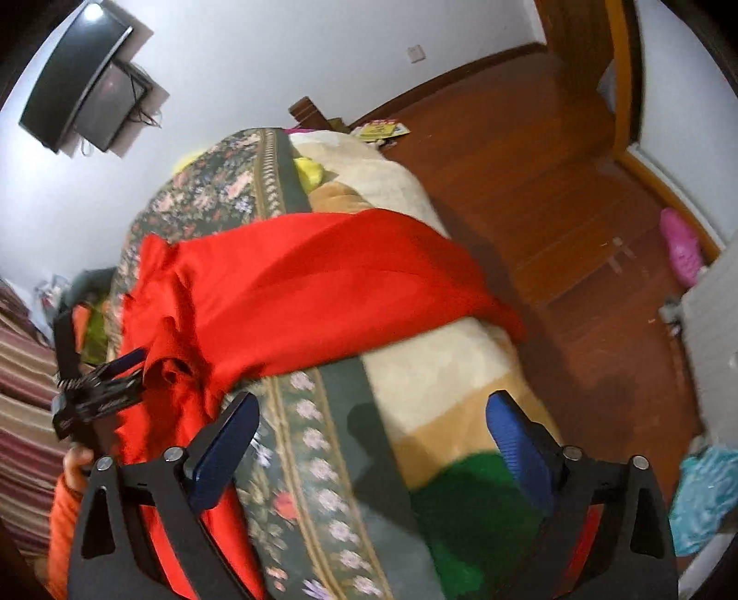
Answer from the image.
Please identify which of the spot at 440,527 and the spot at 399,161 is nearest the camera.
The spot at 440,527.
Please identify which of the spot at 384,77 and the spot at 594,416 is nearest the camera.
The spot at 594,416.
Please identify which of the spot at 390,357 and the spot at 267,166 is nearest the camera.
The spot at 390,357.
